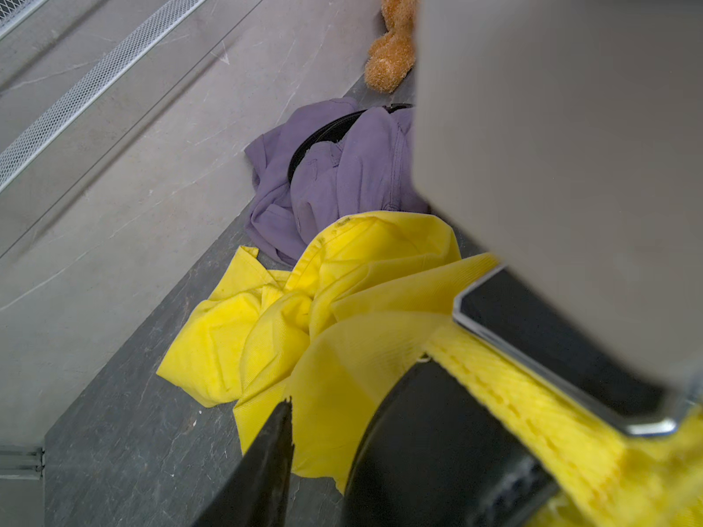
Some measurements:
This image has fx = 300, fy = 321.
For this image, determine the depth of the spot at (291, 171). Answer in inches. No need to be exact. 21 inches
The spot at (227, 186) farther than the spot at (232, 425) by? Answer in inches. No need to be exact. 8 inches
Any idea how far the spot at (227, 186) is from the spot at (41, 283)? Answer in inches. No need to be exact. 13 inches
